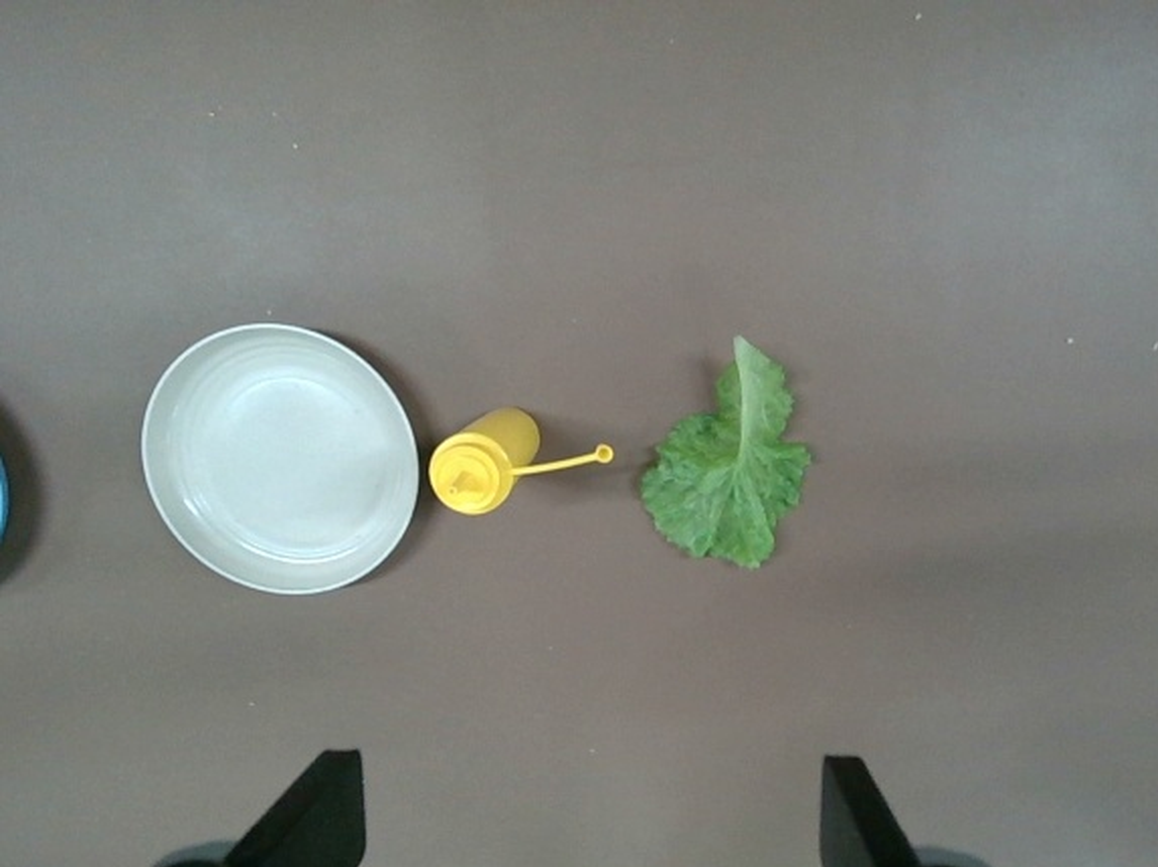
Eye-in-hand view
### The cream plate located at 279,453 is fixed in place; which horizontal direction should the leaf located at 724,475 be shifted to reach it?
left

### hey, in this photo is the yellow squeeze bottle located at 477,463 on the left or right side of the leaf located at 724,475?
left

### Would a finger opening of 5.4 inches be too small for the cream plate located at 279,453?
yes

